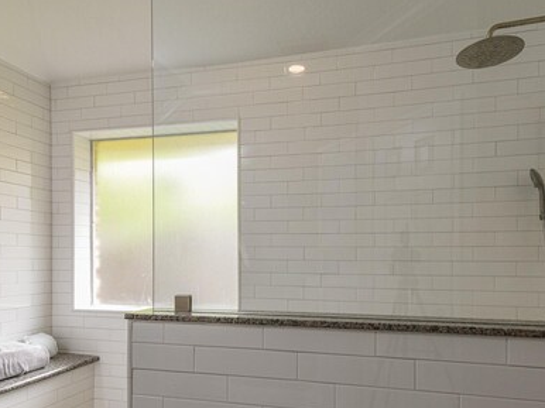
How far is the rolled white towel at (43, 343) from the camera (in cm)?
265.0
